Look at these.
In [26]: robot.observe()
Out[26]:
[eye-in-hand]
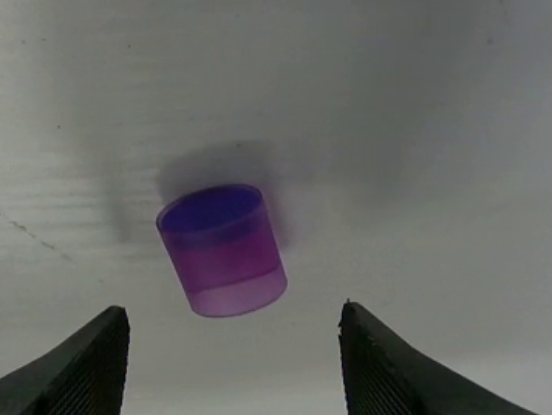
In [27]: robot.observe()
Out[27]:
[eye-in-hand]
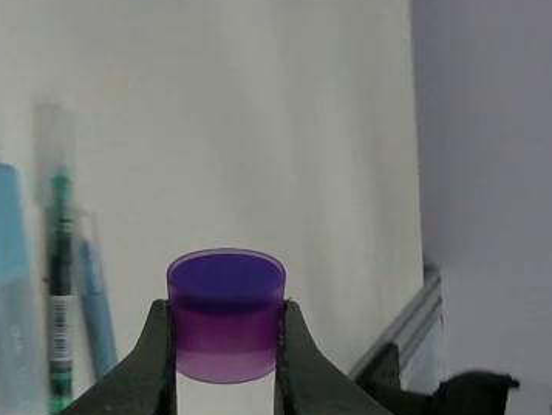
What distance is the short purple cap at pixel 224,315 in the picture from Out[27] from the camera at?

5.2 in

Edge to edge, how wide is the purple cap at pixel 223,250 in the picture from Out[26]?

1.0 in

